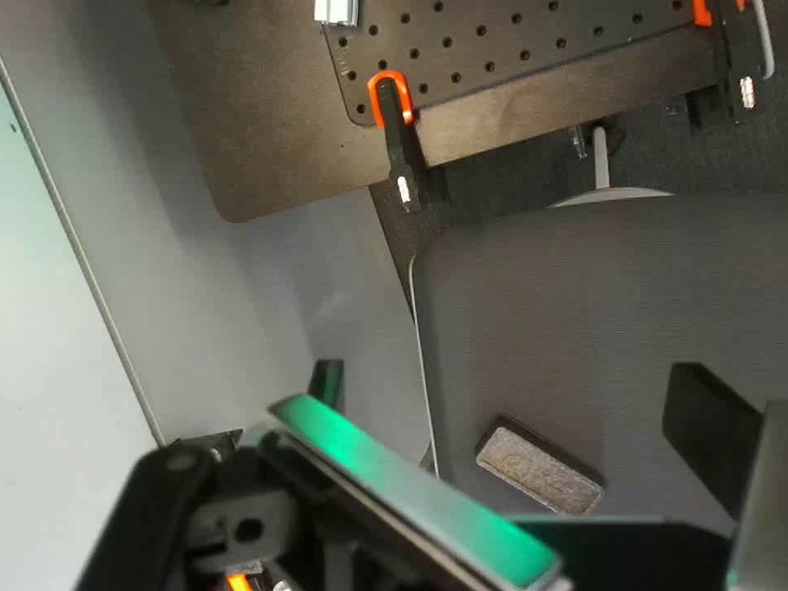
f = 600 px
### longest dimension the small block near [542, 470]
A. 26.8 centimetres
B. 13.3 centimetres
B

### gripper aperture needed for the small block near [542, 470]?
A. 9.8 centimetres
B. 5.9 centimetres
B

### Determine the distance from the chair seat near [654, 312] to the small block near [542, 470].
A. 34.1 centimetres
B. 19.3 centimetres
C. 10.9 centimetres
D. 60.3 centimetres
B

